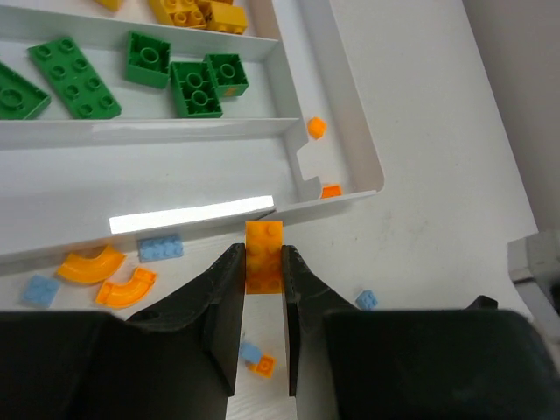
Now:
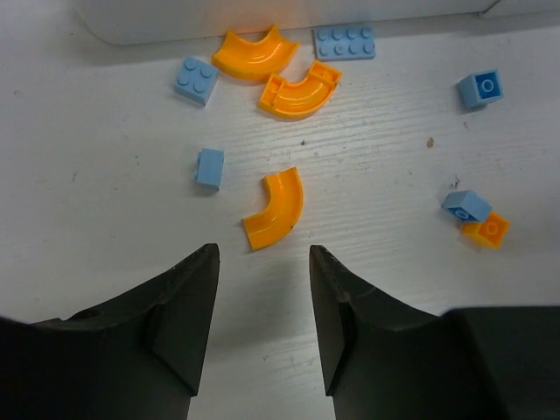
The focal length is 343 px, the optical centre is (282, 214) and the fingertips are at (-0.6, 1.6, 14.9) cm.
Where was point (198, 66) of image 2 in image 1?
[43, 282]
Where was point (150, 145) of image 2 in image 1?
out of view
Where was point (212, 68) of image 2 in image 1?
[55, 283]
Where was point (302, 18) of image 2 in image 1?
[128, 237]
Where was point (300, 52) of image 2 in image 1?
[128, 258]
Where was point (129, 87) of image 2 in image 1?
out of view
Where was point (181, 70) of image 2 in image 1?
[29, 288]
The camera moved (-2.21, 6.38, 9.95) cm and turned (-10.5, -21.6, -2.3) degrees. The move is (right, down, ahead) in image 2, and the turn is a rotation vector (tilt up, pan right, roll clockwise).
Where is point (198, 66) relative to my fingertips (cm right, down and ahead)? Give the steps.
In image 1: (43, 282)
Lens distortion: small
Without the rotation = (43, 282) rotated by (10.5, 21.6, 2.3) degrees = (202, 206)
Parallax in y = 206 - 66 = 140 px
Pixels from centre = 206 - 214 = -8 px
Depth = (focal length * move down - pixels from centre * move ahead) / parallax = (343 * 6.38 - (-8) * 9.95) / 140 = (2188.34 - (-79.6)) / 140 = 2267.94 / 140 = 16.2 cm
Right of the camera = (x - centre x) * depth / focal length = (198 - 282) * 16.2 / 343 = -4.0 cm
Down from the camera = (y - centre y) * depth / focal length = (66 - 214) * 16.2 / 343 = -7.0 cm
Offset = (right, down, depth) - fingertips = (-4.0, -7.0, 16.2) - (-0.6, 1.6, 14.9) = (-3.4, -8.6, 1.3) cm
Would the fingertips close on that exact spot? no
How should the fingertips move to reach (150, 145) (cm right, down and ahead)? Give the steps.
In image 1: out of view, so can't triangulate
Depth ~ 16.3 cm
Right of the camera = (x - centre x) * depth / focal length = (150 - 282) * 16.3 / 343 = -6.3 cm
Down from the camera = (y - centre y) * depth / focal length = (145 - 214) * 16.3 / 343 = -3.3 cm
Offset = (right, down, depth) - fingertips = (-6.3, -3.3, 16.3) - (-0.6, 1.6, 14.9) = (-5.7, -4.9, 1.4) cm
Would the fingertips close on that exact spot? no
